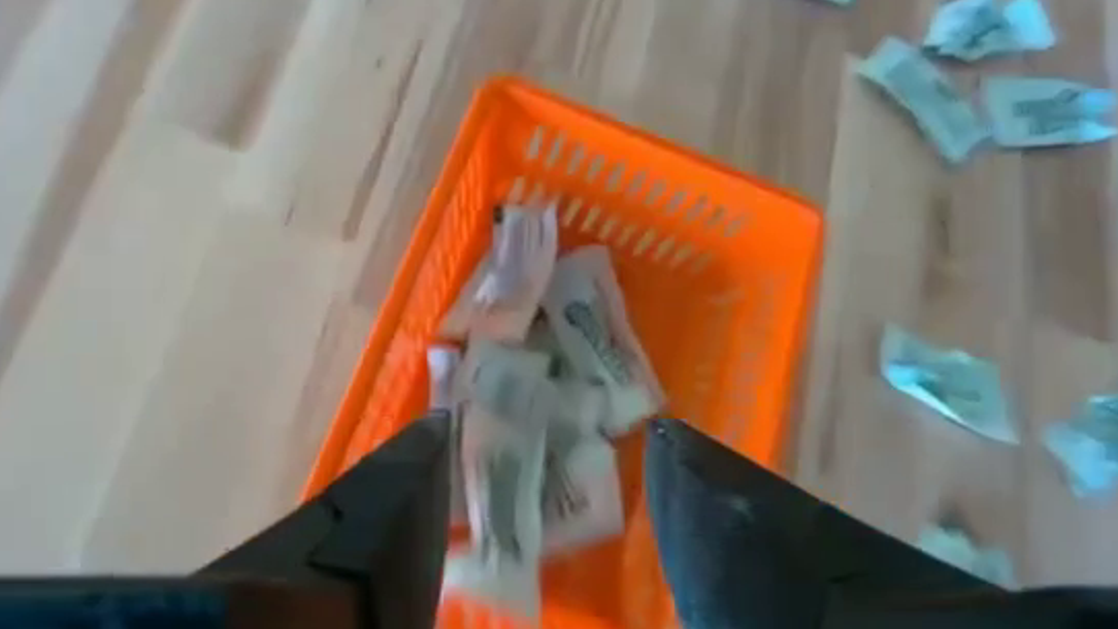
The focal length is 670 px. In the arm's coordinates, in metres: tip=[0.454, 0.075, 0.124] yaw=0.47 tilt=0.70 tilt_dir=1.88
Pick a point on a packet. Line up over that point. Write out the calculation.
Packet: at (582, 300)
Where the gripper would land: (496, 500)
Gap right in the image ≈ 0.034 m
Gap up in the image ≈ 0.070 m
Image right, in the arm's axes = (cos(yaw), sin(yaw)) = (cos(0.47), sin(0.47)) = (0.892, 0.453)
Image up, in the arm's axes = (-sin(yaw), cos(yaw)) = (-0.453, 0.892)
Move = gap right * image right + gap up * image up = 0.034 * (0.892, 0.453) + 0.070 * (-0.453, 0.892) = (-0.001, 0.078) m
New position = tip + move = (0.454, 0.075) + (-0.001, 0.078) = (0.453, 0.153) m
Distance to move = sqrt((-0.001)^2 + 0.078^2) = 0.078 m
Lined up before the move (within 0.02 m)? 0.078 >= 0.02, so no
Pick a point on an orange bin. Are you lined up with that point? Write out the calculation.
Orange bin: at (710, 236)
Where the gripper would land: (496, 500)
Gap right in the image ≈ 0.073 m
Gap up in the image ≈ 0.087 m
Image right, in the arm's axes = (cos(yaw), sin(yaw)) = (cos(0.47), sin(0.47)) = (0.892, 0.453)
Image up, in the arm's axes = (-sin(yaw), cos(yaw)) = (-0.453, 0.892)
Move = gap right * image right + gap up * image up = 0.073 * (0.892, 0.453) + 0.087 * (-0.453, 0.892) = (0.026, 0.111) m
New position = tip + move = (0.454, 0.075) + (0.026, 0.111) = (0.480, 0.186) m
Distance to move = sqrt(0.026^2 + 0.111^2) = 0.114 m
Lined up (within 0.02 m)? 0.114 >= 0.02, so no
